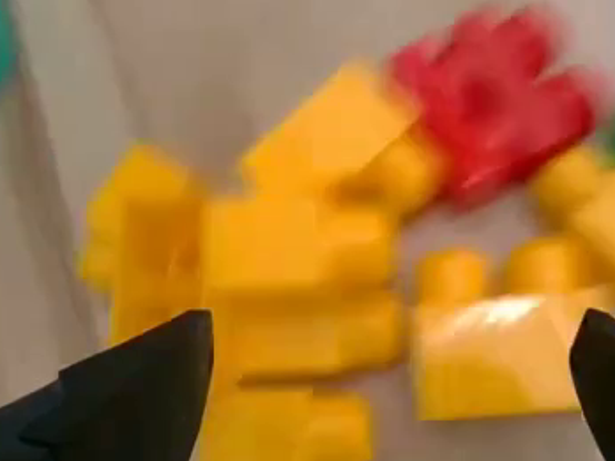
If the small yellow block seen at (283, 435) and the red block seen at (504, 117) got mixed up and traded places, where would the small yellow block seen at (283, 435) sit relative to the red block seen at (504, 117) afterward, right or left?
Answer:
right
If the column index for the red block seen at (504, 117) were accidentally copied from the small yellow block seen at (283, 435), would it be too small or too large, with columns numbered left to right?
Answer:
too small
